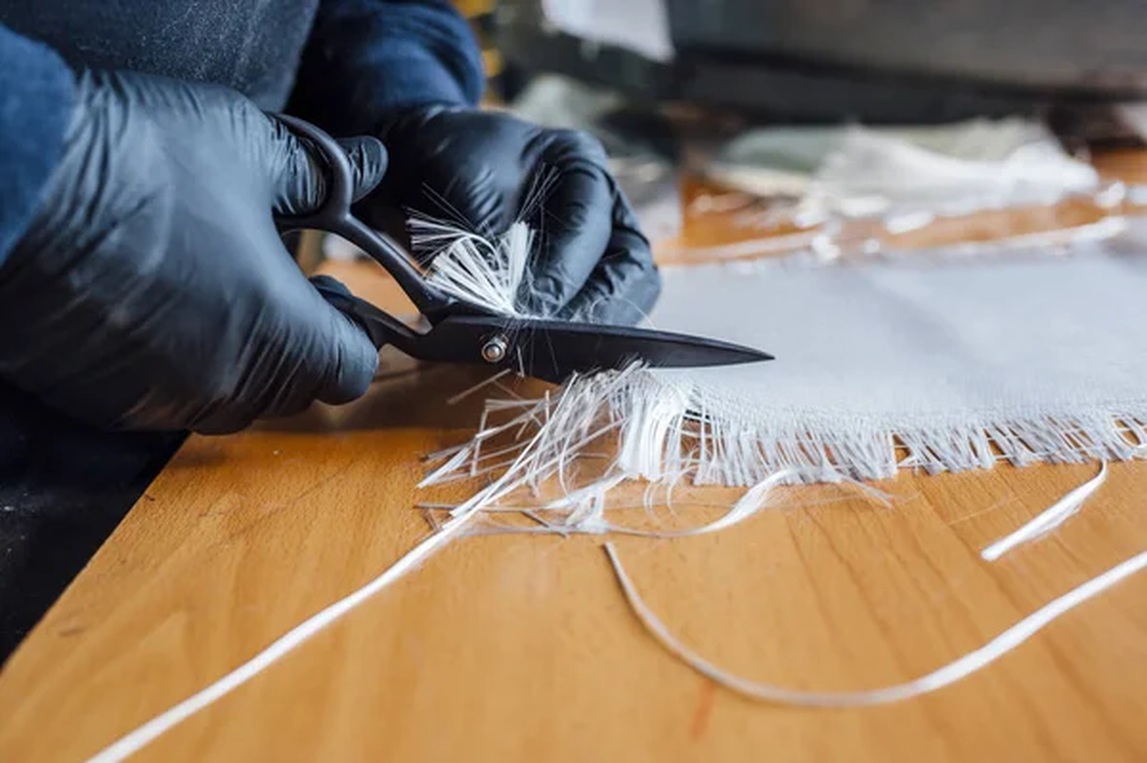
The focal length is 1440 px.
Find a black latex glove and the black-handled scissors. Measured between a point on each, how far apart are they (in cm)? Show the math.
Black latex glove: pixel (499, 196), depth ≈ 61.8 cm
Black-handled scissors: pixel (478, 322), depth ≈ 55.1 cm
Gap in the image plane ≈ 5.7 cm
Depth gap = 61.8 − 55.1 = 6.7 cm
Distance = √(gap in the image plane² + depth gap²) = √(5.7² + 6.7²) = 8.8 cm
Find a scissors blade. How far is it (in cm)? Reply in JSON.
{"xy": [568, 347], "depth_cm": 55.2}
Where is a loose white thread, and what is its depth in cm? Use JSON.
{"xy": [1048, 519], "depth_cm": 50.8}
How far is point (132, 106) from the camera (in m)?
0.490
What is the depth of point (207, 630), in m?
0.480
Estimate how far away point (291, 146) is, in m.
0.536
